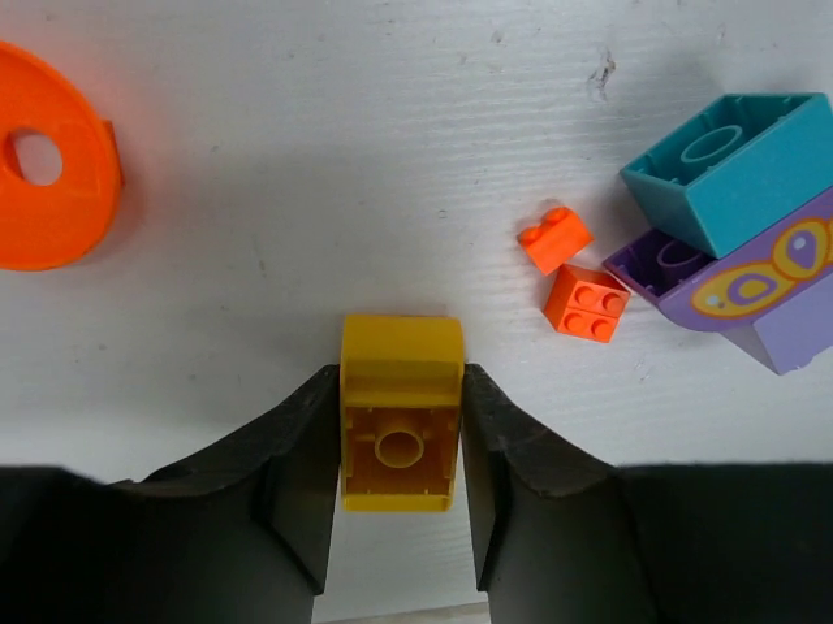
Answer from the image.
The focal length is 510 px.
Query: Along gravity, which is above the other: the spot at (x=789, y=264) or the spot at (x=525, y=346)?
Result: The spot at (x=789, y=264) is higher.
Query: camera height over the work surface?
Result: The camera is at 132 mm.
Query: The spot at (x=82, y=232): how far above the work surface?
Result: Its height is 16 mm.
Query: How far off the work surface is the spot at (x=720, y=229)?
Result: Its height is 31 mm.
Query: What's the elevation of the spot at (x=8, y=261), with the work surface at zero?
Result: It's 18 mm up.
